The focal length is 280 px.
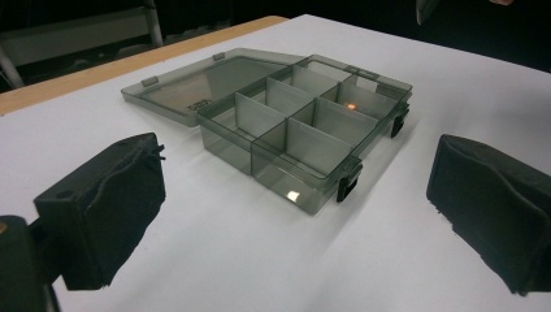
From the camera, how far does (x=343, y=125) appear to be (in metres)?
0.273

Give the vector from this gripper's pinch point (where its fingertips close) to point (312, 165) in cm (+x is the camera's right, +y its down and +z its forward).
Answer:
(2.4, 0.7, 14.5)

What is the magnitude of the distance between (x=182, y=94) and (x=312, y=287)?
10.71 inches

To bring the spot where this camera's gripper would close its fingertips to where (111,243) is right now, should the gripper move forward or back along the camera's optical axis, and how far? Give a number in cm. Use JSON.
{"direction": "back", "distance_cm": 4.6}

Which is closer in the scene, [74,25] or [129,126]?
[129,126]

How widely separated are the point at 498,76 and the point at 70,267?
588 mm

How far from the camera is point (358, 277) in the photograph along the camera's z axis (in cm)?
18.3

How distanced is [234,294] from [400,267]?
11.2 centimetres

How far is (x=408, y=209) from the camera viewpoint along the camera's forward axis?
0.751ft

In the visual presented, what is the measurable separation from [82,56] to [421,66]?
1.932m

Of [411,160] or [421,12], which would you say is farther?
[411,160]

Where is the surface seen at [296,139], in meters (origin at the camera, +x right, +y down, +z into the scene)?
(0.019, -0.015, 0.252)

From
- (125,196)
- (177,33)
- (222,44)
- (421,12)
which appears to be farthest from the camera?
(177,33)

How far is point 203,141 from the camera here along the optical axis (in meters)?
0.265

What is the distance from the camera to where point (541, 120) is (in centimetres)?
35.3

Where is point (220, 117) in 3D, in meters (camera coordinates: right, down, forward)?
(-0.053, -0.037, 0.271)

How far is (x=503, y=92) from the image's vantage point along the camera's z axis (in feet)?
1.341

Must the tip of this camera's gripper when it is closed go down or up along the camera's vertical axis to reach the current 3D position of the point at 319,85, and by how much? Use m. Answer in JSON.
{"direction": "up", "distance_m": 0.084}

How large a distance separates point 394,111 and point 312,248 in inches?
6.29

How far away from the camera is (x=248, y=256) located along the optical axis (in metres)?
0.190

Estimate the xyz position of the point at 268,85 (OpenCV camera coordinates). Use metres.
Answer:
(-0.008, -0.077, 0.306)

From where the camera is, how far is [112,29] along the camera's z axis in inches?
64.36

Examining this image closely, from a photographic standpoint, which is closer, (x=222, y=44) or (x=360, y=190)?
(x=360, y=190)

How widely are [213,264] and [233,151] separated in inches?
3.75

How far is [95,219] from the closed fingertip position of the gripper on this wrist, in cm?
7.1

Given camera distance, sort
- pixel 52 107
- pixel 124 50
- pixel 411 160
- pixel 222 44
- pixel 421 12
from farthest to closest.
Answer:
pixel 124 50 → pixel 222 44 → pixel 52 107 → pixel 411 160 → pixel 421 12

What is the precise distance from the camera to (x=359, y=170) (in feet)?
0.734
